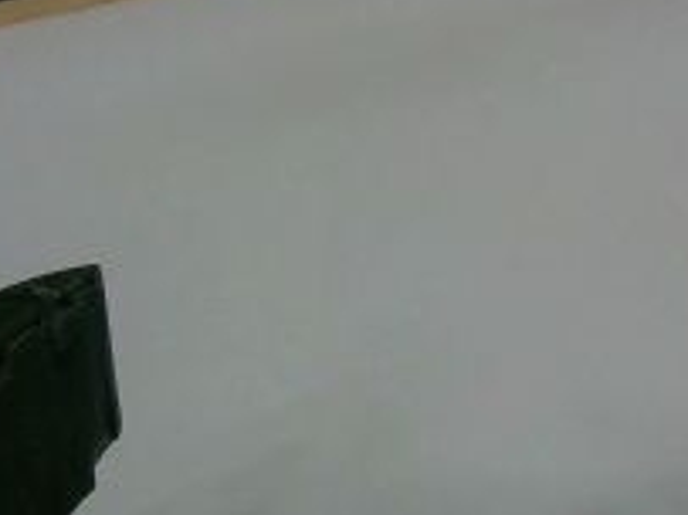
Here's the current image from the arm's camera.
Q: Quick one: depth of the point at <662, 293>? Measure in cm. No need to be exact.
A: 21 cm
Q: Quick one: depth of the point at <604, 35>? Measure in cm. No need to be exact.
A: 34 cm
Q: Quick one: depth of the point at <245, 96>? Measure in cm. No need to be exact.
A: 32 cm
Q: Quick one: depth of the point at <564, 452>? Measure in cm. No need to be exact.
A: 18 cm
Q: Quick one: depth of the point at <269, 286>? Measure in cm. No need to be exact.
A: 23 cm
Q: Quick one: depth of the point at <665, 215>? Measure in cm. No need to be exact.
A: 24 cm
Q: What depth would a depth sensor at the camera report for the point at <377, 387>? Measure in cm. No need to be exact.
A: 20 cm
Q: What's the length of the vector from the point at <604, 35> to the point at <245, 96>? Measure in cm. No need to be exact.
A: 17 cm
